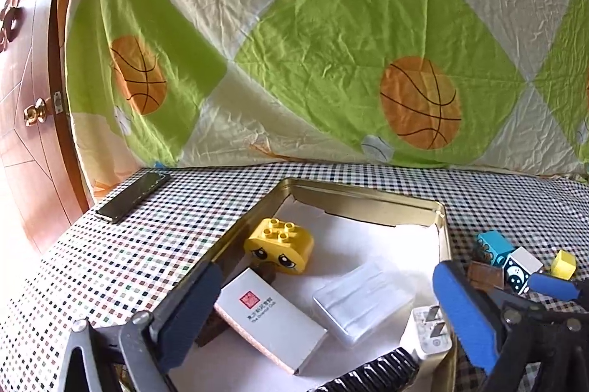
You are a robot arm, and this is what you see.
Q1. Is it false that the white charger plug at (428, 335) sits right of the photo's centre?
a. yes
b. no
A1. b

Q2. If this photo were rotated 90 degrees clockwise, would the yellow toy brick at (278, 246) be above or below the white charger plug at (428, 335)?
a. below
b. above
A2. b

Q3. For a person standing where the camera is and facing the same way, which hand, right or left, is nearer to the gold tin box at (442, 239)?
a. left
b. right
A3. b

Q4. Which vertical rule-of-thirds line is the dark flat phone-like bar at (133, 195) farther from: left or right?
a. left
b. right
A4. b

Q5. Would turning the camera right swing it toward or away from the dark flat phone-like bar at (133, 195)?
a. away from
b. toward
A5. a

